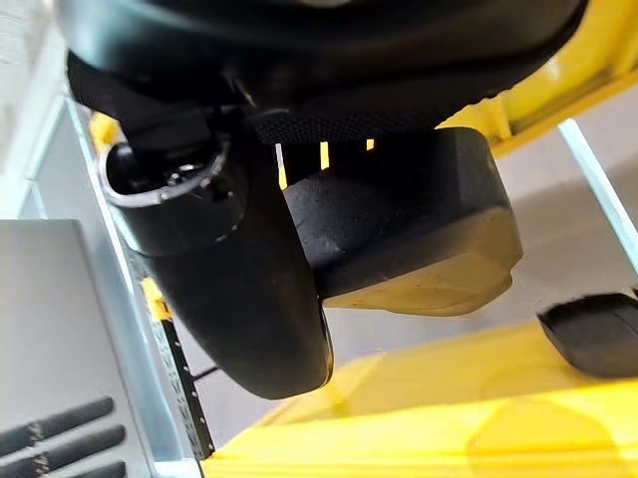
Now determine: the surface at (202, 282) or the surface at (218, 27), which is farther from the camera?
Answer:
surface at (202, 282)
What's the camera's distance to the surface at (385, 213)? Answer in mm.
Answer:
86
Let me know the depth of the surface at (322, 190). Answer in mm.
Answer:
99
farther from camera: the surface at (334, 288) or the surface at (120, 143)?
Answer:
surface at (334, 288)
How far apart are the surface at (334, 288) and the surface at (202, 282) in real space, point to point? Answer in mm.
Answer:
37
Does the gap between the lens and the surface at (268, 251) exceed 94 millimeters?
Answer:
no
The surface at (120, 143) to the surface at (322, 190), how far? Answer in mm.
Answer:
57
